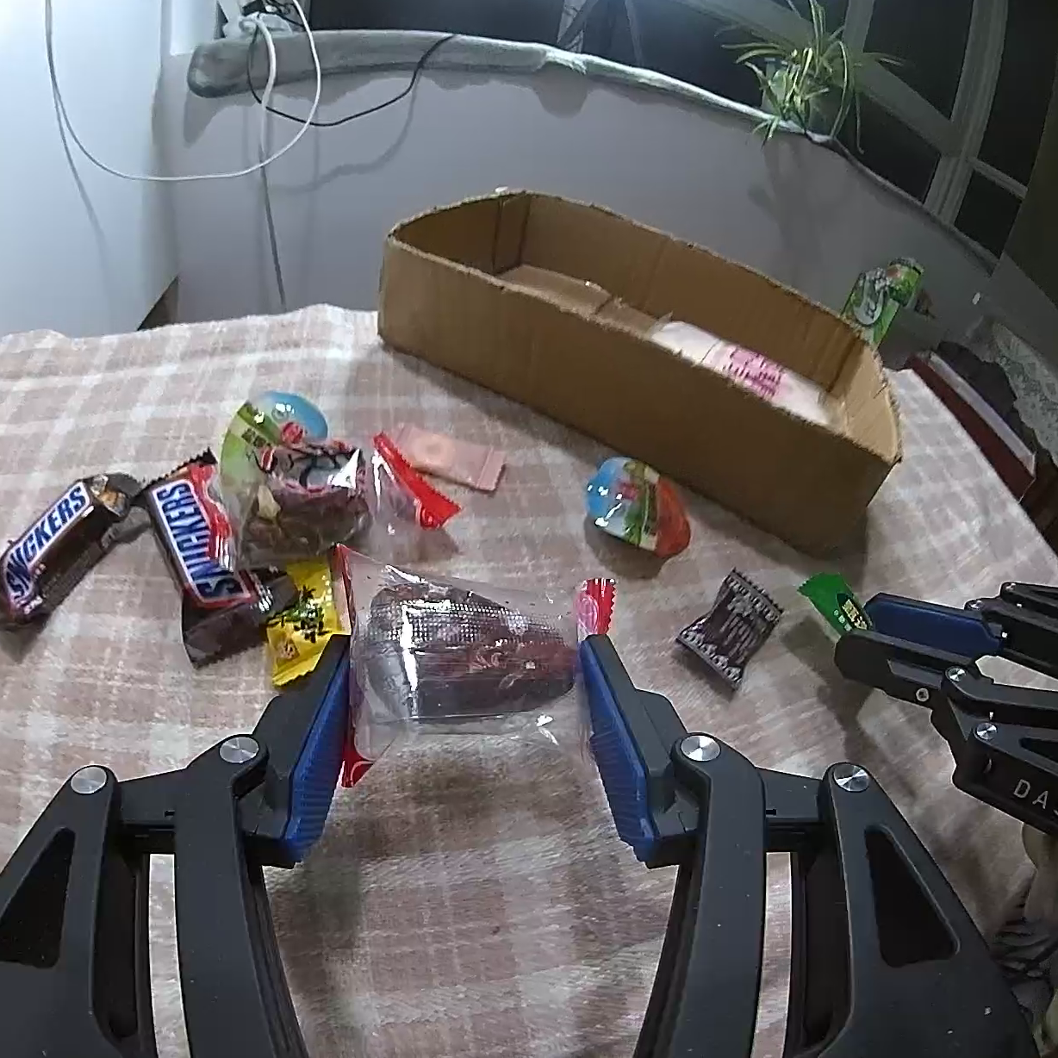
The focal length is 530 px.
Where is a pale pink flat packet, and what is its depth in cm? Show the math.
Position in the image: (449, 454)
Opposite edges: (389, 440), (501, 474)
Size in pixels = sqrt((501 - 389)^2 + (474 - 440)^2) = 117 px
Actual size: about 4.9 cm
Distance from the camera = focal length * actual size / size in pixels = 530 * 4.9 / 117 = 22.2 cm
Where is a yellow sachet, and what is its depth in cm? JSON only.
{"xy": [300, 620], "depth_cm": 15.4}
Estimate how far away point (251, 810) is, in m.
0.066
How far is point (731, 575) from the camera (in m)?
0.192
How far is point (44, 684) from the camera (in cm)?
12.6
